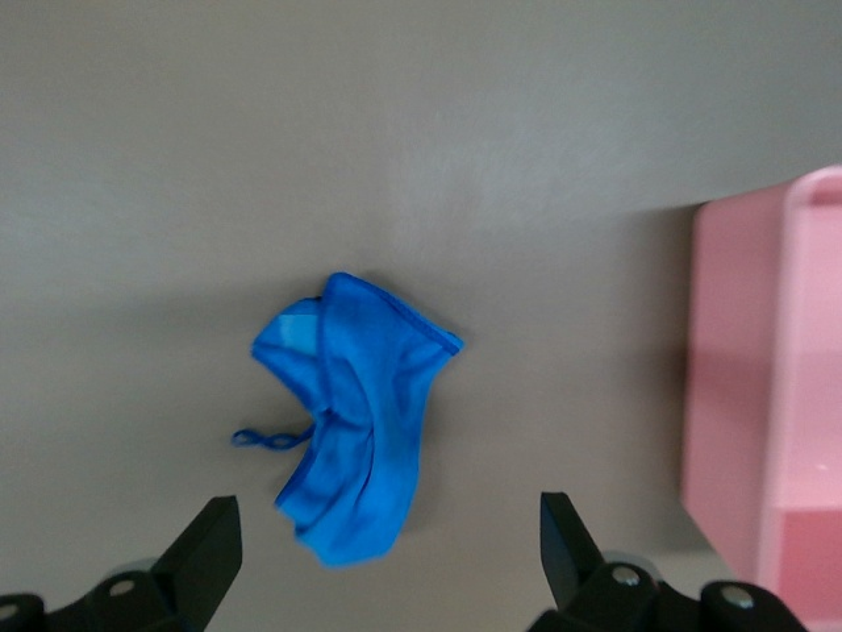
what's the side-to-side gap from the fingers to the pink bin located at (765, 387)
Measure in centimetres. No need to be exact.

right by 18

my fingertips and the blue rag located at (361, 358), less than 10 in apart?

Yes

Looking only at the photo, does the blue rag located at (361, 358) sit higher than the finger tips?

Yes

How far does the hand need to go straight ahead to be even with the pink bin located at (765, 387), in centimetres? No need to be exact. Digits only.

9

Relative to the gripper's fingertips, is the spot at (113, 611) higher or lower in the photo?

Lower

